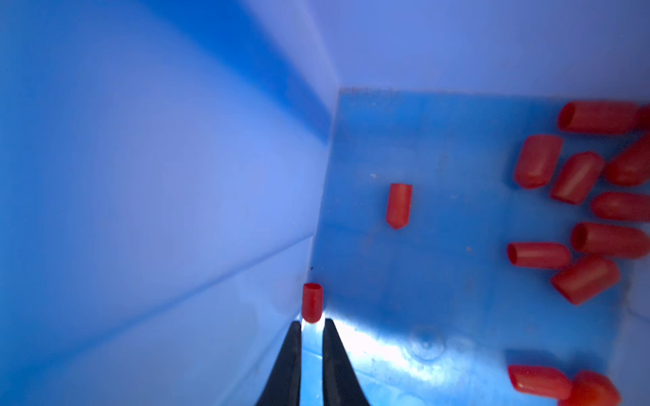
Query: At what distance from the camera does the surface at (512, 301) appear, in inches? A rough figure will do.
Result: 4 in
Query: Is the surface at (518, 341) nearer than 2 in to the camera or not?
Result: nope
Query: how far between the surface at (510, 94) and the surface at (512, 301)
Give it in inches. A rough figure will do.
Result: 3 in
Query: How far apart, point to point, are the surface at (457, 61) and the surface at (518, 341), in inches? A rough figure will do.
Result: 4 in
